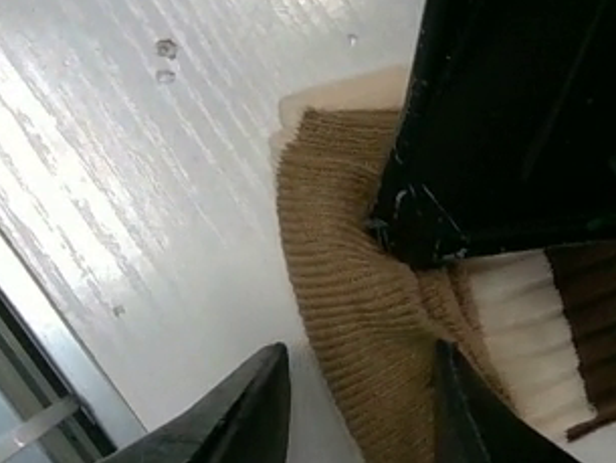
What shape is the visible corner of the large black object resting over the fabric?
Roughly a right angle

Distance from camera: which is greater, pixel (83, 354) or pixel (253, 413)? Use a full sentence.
Of pixel (83, 354) and pixel (253, 413), the one sitting further away is pixel (83, 354).

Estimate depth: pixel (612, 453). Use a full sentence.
Measured from the camera, pixel (612, 453) is 159 mm away.

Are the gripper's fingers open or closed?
Open

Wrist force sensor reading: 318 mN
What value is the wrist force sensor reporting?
318 mN

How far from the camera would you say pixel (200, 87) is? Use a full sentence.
Judging by eye, pixel (200, 87) is 157 mm from the camera.

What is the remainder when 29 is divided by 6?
The remainder is 5, because 6 times 4 is 24 and 29 minus 24 is 5.

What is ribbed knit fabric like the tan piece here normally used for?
It is normally used for stretchy clothing parts such as cuffs, socks or hems.

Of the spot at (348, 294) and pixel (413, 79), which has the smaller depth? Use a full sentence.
Between the spot at (348, 294) and pixel (413, 79), the one more in the foreground is pixel (413, 79).

